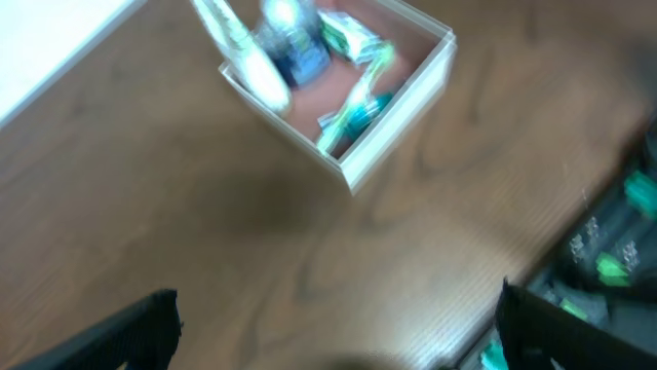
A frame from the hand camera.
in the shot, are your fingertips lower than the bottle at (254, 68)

yes

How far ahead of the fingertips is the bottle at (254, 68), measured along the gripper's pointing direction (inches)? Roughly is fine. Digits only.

11

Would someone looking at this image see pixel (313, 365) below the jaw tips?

yes

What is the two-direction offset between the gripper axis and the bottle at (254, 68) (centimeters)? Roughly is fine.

left 8, then up 3

